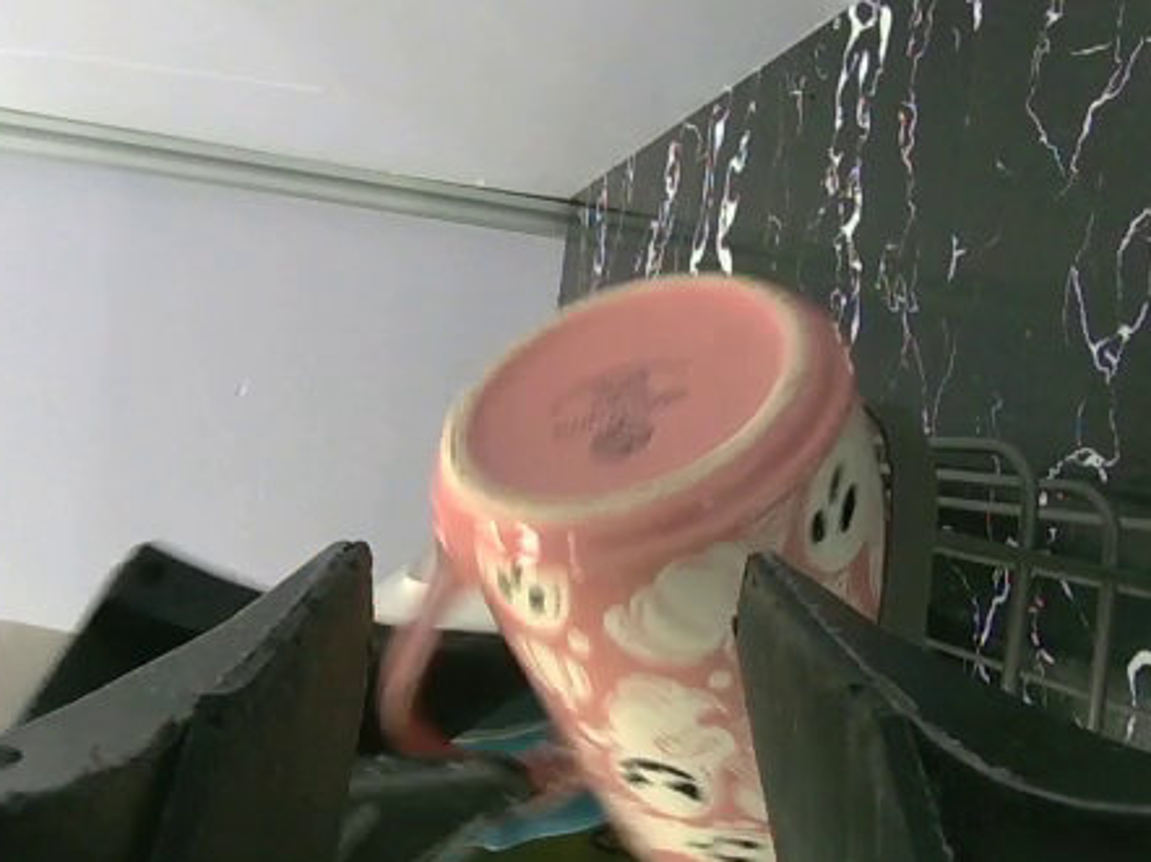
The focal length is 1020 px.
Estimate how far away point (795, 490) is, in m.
0.161
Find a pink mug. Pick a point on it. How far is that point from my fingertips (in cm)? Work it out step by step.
Where the fingertips would meet: pixel (545, 561), depth ≈ 14.9 cm
Pink mug: pixel (678, 428), depth ≈ 17.6 cm
Ahead = object depth - fingertip depth = 17.6 - 14.9 = 2.7 cm
Right of the fingertips ≈ 2.3 cm
Down from the fingertips ≈ -1.9 cm
Distance = √(ahead² + right² + down²) = √(2.7² + 2.3² + (-1.9)²) = 4.0 cm
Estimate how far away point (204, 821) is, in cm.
8.0
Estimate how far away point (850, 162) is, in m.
0.462
